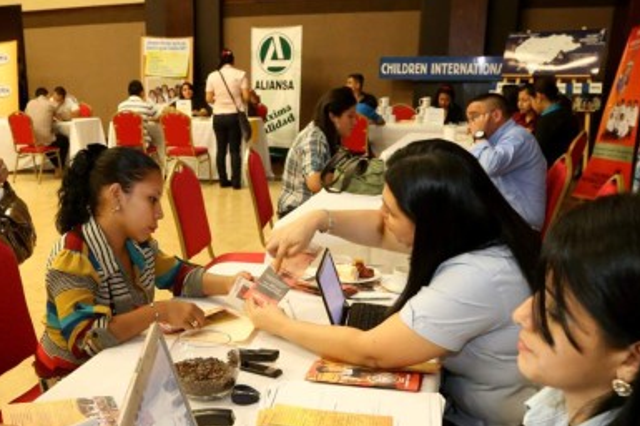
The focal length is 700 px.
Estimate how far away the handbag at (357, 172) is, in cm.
392.9
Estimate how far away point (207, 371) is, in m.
1.61
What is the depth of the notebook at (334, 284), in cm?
204.5
